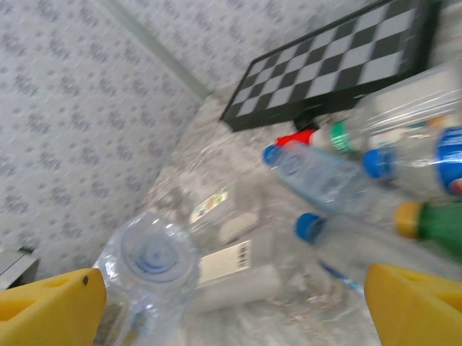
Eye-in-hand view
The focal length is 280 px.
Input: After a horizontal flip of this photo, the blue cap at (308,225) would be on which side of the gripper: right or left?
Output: Left.
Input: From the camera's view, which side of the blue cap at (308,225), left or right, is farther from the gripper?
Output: Right.
